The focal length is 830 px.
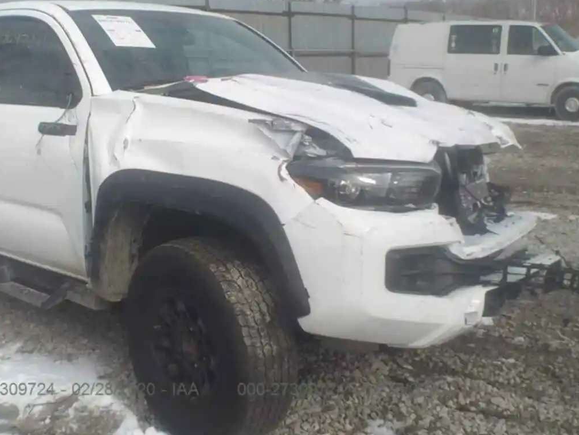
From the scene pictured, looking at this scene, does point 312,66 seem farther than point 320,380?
Yes

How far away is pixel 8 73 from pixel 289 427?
223 cm

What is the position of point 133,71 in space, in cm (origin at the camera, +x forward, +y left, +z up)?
(375, 71, 67)

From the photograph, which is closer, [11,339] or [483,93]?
[11,339]

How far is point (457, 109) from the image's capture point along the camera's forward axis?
12.5ft

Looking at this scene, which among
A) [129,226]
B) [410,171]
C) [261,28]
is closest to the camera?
[410,171]

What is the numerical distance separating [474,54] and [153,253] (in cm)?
1337

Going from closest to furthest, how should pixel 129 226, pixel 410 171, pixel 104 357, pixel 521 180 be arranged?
pixel 410 171
pixel 129 226
pixel 104 357
pixel 521 180

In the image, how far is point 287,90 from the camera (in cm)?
344

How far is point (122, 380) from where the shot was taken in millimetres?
3971

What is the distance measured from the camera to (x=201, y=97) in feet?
10.9

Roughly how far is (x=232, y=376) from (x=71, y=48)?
1.72 m

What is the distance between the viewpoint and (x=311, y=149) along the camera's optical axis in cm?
298

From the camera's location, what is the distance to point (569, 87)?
14.8 metres

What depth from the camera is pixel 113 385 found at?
3.92m

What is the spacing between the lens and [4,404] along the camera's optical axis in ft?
12.4

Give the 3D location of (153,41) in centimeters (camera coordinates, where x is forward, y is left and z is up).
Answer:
(398, 66, 86)

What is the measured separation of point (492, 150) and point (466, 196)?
10.5 inches

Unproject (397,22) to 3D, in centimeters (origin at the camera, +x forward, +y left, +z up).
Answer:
(2001, -257, 467)

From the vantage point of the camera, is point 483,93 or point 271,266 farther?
point 483,93

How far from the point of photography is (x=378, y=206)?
290 cm

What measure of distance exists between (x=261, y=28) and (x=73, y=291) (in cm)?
1196

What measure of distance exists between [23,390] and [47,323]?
0.87m
